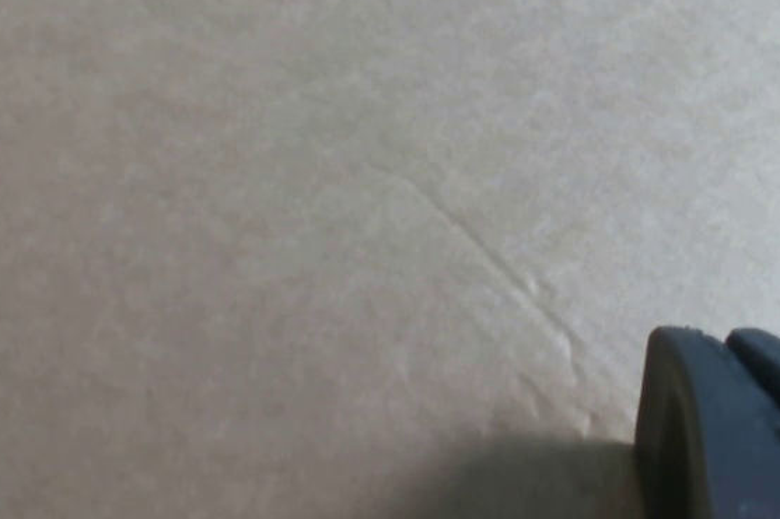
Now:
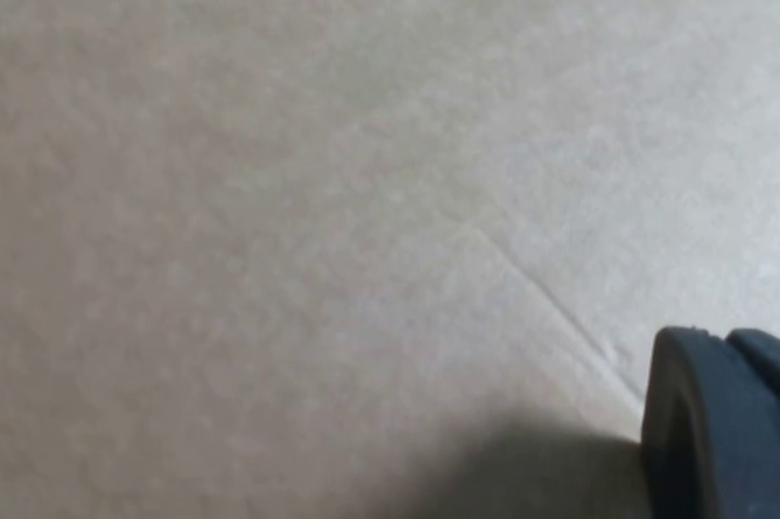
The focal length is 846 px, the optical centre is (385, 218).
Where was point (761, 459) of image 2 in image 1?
on the gripper
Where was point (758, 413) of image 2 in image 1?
on the gripper
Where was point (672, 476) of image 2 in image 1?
on the gripper
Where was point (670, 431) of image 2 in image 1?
on the gripper
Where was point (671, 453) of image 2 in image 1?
on the gripper
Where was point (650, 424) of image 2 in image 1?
on the gripper
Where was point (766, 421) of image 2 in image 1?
on the gripper
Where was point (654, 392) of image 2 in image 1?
on the gripper
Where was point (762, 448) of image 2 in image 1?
on the gripper
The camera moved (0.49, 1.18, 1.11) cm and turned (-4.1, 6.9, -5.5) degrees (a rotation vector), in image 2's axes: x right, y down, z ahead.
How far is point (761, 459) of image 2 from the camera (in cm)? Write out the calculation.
Match in image 1: it moves with the camera, so can't triangulate
Depth by eye: about 8.3 cm
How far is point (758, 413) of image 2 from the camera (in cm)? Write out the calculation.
Match in image 1: it moves with the camera, so can't triangulate
Depth by eye: about 9.2 cm
